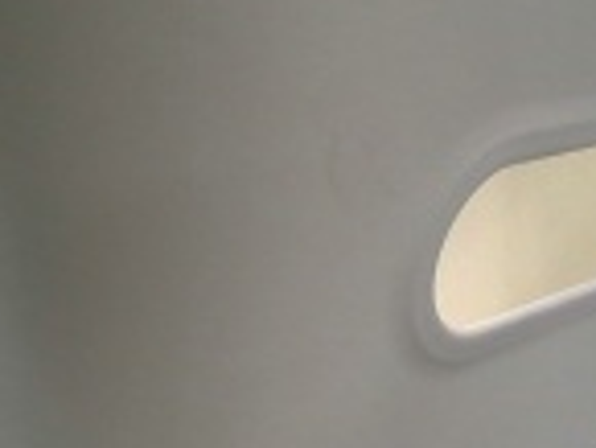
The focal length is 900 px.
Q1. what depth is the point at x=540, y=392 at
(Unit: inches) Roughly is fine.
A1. That's 6 inches.

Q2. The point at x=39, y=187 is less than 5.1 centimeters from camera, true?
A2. no

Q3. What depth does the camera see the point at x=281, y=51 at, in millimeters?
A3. 99 millimeters, roughly.

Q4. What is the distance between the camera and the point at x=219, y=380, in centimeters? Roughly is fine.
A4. The point at x=219, y=380 sits about 11 centimeters away.

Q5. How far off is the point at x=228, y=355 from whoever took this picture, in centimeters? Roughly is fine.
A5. The camera is 11 centimeters from the point at x=228, y=355.

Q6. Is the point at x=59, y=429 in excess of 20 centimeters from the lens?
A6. no

